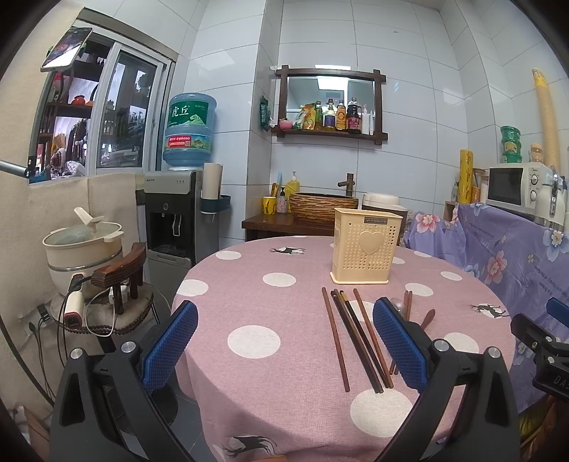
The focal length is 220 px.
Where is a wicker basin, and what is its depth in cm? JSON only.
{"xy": [307, 206], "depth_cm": 107.2}
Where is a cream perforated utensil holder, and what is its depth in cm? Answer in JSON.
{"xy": [364, 235], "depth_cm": 42.4}
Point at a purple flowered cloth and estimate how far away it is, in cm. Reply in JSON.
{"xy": [473, 239], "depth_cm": 86.9}
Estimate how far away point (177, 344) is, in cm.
8.1
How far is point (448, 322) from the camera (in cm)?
29.0
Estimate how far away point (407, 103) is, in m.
1.15
